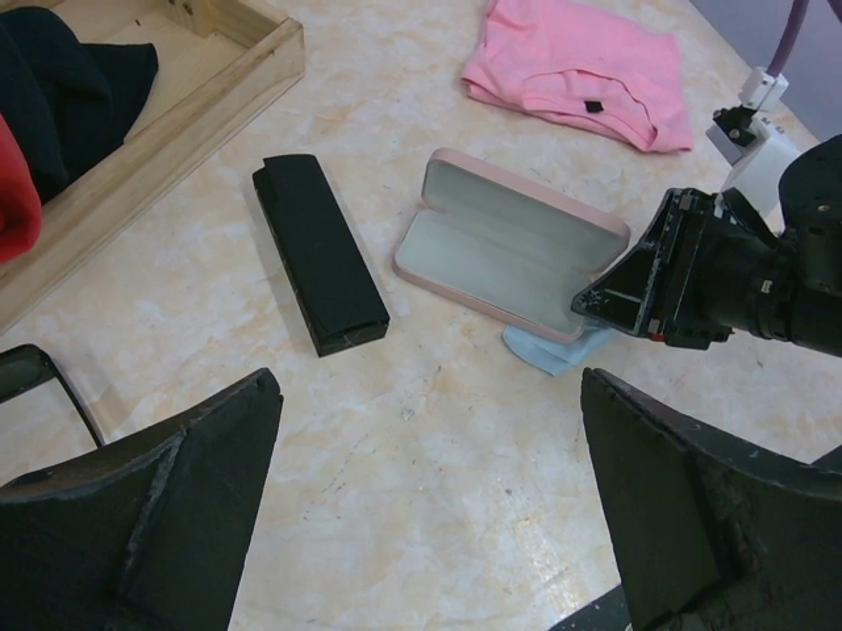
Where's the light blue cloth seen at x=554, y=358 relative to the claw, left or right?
right
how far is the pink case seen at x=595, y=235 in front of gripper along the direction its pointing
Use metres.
0.214
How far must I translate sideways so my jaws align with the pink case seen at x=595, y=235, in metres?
0.122 right
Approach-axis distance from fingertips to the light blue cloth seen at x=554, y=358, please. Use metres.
0.159
